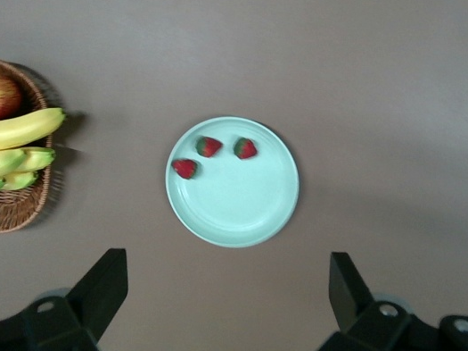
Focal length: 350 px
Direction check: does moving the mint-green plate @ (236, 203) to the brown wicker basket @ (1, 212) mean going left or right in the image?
left
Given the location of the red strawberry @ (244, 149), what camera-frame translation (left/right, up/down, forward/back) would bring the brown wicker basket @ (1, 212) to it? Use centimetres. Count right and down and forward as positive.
(+40.9, -10.7, -6.6)
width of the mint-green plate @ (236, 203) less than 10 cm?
No
